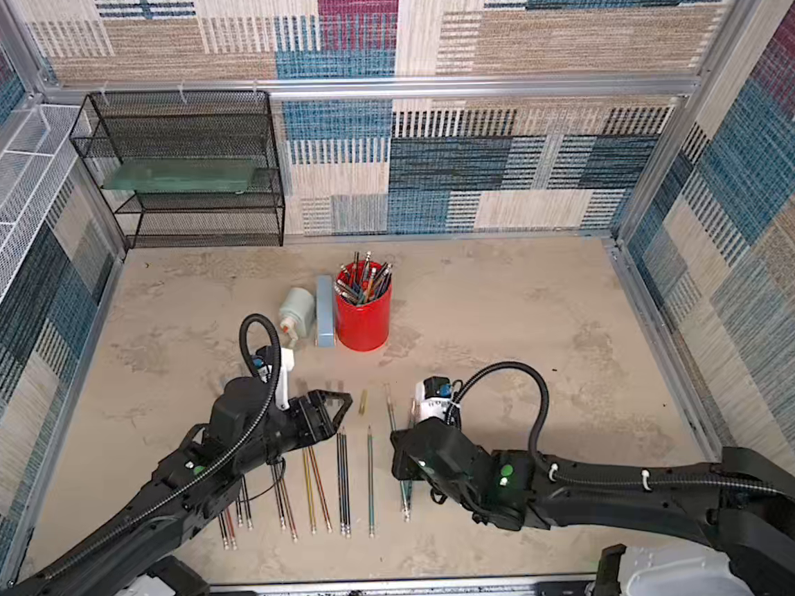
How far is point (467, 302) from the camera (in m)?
1.121
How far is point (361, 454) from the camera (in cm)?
90.2
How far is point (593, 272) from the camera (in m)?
1.170
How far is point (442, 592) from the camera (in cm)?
78.7
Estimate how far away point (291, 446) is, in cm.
70.1
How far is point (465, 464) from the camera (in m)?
0.620
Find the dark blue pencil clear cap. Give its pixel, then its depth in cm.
(341, 451), 90.6 cm
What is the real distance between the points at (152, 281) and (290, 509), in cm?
59.6
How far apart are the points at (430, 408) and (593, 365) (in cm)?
44.3
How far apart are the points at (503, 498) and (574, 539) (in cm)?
31.5
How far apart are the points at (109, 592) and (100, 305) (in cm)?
81.6
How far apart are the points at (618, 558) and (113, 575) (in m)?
0.590
